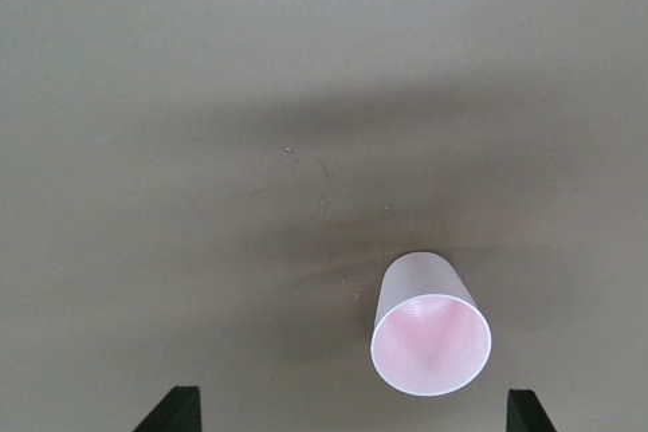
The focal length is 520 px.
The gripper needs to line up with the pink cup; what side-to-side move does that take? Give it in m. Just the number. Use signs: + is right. +0.031
